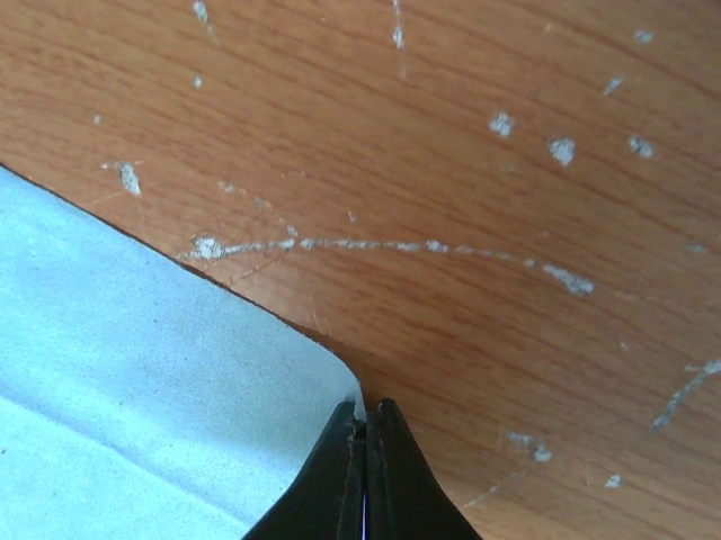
* **estimated 3D distance, point 288,174 to point 202,412:** 5.7 cm
* **estimated depth of point 100,362:** 9.9 cm
* **d(point 535,421, point 100,362):** 9.7 cm
* **sensor-to-point 202,412 distance:** 10.0 cm
* **straight-line distance point 174,453 to point 94,251:** 5.0 cm
* **measured depth of point 535,421:** 9.3 cm
